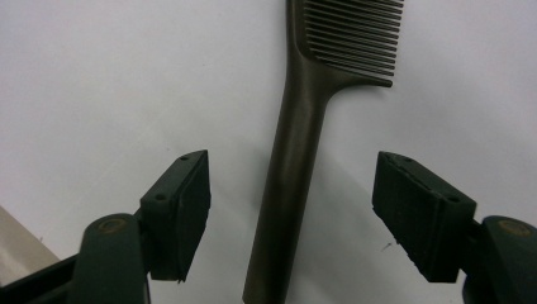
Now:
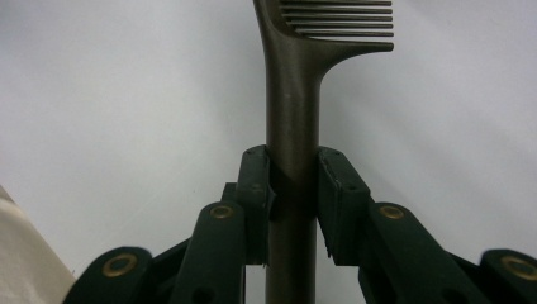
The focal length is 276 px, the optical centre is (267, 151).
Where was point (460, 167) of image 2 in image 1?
[480, 121]
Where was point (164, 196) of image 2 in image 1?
[133, 157]
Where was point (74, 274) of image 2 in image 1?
[42, 240]
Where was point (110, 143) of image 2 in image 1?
[61, 94]
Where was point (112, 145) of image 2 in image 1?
[63, 96]
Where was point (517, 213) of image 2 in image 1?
[535, 172]
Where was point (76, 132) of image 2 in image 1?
[15, 79]
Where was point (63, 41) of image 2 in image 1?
out of view
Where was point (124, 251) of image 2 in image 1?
on the gripper
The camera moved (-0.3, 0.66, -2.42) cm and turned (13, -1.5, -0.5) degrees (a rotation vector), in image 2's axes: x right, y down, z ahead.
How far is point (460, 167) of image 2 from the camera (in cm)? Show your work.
Match in image 1: (480, 121)
Lens distortion: small
With the camera's turn undone = (480, 121) rotated by (-13, 1.5, 0.5) degrees = (492, 186)
Disparity in x = 492 - 460 = 32 px
Pixels from centre = 492 - 267 = 225 px
Depth = (focal length * move right - pixels from centre * move ahead) / disparity = (276 * (-0.3) - 225 * (-2.42)) / 32 = (-82.8 - (-544.5)) / 32 = 461.7 / 32 = 14.4 cm
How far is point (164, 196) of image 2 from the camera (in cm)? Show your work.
Match in image 1: (133, 157)
Lens distortion: small
With the camera's turn undone = (133, 157) rotated by (-13, 1.5, 0.5) degrees = (138, 219)
Disparity in x = 138 - 164 = -26 px
Pixels from centre = 138 - 267 = -129 px
Depth = (focal length * move right - pixels from centre * move ahead) / disparity = (276 * (-0.3) - (-129) * (-2.42)) / (-26) = (-82.8 - 312.18) / (-26) = -394.98 / (-26) = 15.2 cm
